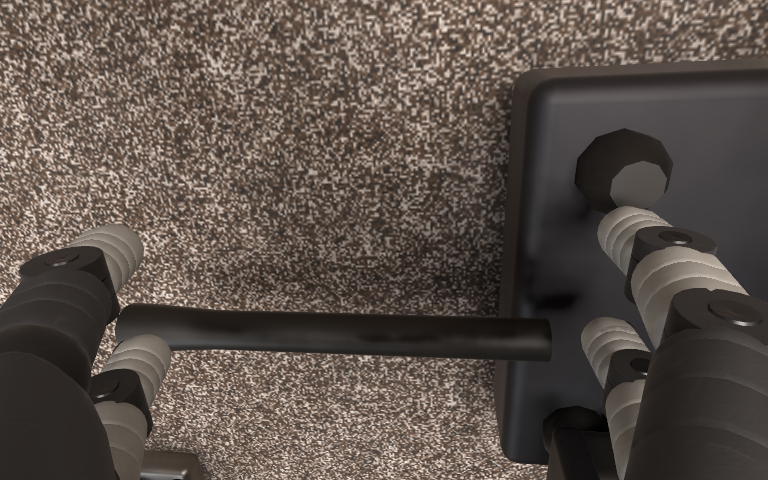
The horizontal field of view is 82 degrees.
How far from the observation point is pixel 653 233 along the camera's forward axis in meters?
0.105

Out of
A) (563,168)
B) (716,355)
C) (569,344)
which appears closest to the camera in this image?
(716,355)

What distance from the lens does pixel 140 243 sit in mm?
126

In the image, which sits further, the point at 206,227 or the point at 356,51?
the point at 206,227

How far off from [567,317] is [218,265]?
0.180 meters

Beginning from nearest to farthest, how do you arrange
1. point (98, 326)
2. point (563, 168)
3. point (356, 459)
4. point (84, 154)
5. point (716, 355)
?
point (716, 355) < point (98, 326) < point (563, 168) < point (84, 154) < point (356, 459)

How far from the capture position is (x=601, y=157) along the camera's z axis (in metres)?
0.139

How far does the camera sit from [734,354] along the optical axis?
0.062 meters

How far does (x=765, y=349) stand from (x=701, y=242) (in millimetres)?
42

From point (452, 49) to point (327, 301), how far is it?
14.3cm

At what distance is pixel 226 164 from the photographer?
8.69 inches

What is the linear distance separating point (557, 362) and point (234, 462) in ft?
0.809

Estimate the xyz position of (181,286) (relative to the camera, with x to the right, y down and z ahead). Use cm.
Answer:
(-11.7, 2.7, 25.6)

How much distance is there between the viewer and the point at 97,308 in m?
0.092

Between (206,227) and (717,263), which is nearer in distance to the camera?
(717,263)

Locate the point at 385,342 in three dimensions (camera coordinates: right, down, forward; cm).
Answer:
(0.1, 3.8, 16.5)

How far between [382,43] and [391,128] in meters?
0.036

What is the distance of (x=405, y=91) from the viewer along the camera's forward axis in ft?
0.642

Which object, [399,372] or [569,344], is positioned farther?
[399,372]

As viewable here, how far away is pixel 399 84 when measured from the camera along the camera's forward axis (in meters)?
0.195

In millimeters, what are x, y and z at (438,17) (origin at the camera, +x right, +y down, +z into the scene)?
(22, -91, 182)

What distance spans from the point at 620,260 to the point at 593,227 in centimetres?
5.0

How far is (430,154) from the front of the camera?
20.6cm
